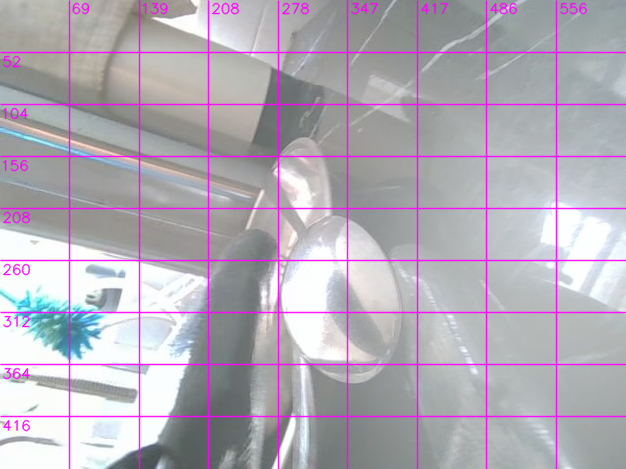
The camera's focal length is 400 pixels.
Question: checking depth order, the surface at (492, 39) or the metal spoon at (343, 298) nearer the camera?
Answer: The metal spoon at (343, 298).

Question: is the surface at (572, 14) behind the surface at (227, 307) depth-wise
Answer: Yes

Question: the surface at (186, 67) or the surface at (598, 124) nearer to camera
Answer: Should be the surface at (598, 124).

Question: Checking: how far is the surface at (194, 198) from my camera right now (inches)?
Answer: Maybe 12.5 inches.

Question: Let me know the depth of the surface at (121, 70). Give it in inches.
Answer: 11.5 inches or so.

